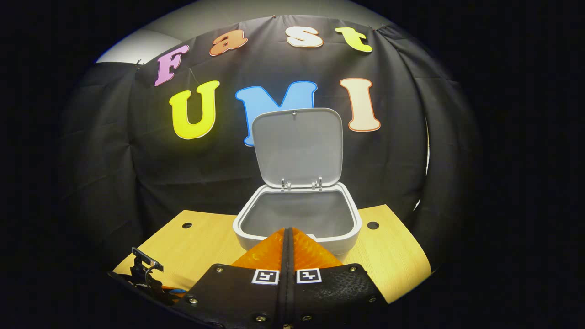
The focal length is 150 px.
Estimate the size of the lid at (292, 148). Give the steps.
Real size ≈ 20.2 cm
Edge pixels: (255, 151), (342, 145)
Apparent size = √((342 - 255)² + (151 - 145)²) = 87 px
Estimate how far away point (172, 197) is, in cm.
62.2
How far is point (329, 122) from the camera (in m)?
0.295
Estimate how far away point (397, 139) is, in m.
0.580
